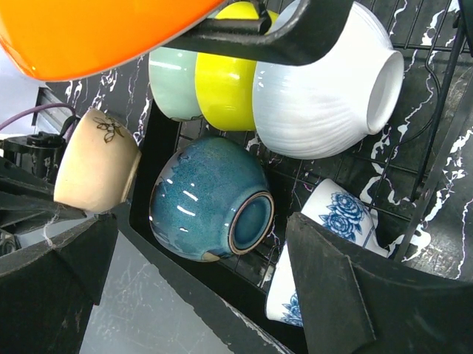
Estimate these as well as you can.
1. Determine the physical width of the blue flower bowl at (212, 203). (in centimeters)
approx. 11 cm
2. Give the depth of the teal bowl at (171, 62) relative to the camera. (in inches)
approx. 11 in
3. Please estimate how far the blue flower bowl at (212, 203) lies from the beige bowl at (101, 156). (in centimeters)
approx. 13 cm
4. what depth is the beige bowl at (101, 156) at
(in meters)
approx. 0.31 m
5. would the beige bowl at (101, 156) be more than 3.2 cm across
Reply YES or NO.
YES
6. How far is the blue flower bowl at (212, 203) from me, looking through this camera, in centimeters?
approx. 25 cm
